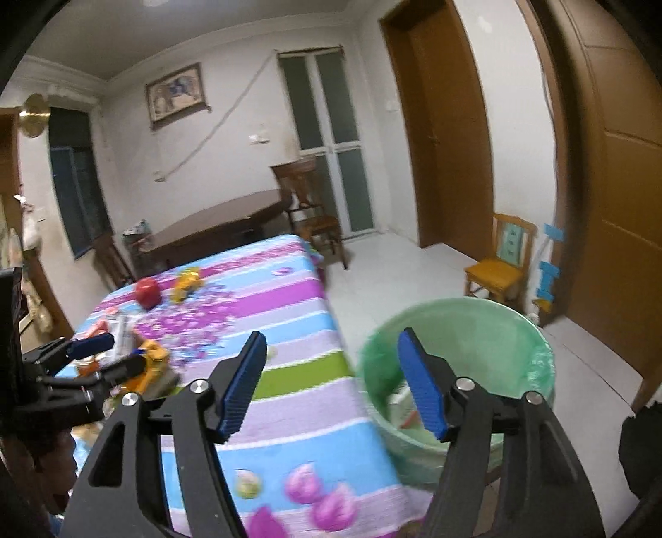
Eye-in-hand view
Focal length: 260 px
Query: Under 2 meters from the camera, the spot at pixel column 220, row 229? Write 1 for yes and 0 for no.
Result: 1
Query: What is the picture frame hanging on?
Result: The picture frame is hanging on the white wall above the dark table.
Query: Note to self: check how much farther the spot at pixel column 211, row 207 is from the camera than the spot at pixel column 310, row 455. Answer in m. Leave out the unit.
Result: 1.77
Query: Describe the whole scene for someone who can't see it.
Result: Black gripper jaws with blue pads frame a room with white walls, a pale floor and brown doors. A surface covered with a colourful striped, flowered cloth holds a red round item and some yellow items, and a green bin with a liner stands beside it. Farther back are a dark table, wooden chairs, a framed picture and a door with dark glass panels.
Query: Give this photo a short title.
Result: Gripper view of a cluttered room
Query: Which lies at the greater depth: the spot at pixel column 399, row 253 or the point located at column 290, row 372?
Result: spot at pixel column 399, row 253
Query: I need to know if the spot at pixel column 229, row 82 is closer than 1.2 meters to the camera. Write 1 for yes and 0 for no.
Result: 0
